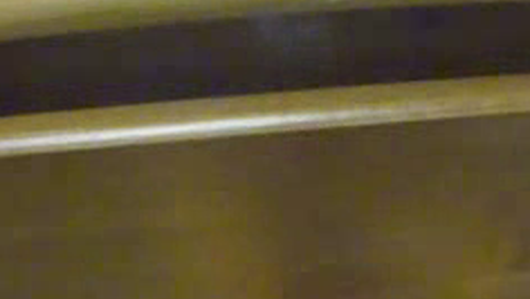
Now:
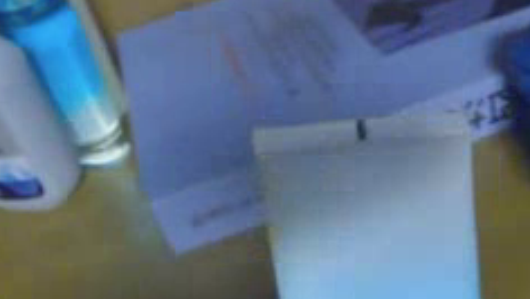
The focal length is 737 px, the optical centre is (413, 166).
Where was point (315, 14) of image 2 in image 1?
out of view
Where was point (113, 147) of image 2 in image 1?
out of view
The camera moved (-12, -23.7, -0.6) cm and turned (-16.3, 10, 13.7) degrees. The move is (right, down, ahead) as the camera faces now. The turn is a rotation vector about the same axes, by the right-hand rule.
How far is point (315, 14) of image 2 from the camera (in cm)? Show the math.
Same point in image 1: out of view, so can't triangulate
Depth ≈ 37.6 cm
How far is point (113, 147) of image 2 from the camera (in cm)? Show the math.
Same point in image 1: out of view, so can't triangulate
Depth ≈ 34.6 cm
